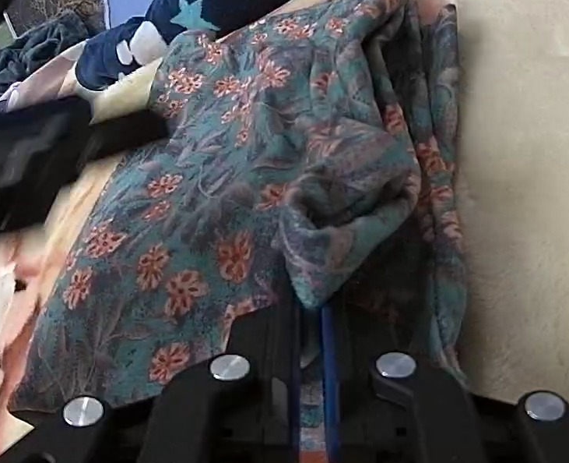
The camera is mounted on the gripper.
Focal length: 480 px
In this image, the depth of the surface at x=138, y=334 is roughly 151 mm.
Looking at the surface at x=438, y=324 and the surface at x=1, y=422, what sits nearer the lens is the surface at x=438, y=324.
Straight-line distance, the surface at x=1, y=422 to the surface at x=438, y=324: 280 mm.
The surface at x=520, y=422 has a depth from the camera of 66 mm.
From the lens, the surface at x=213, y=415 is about 75 mm away.
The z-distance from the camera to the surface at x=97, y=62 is 558 mm.
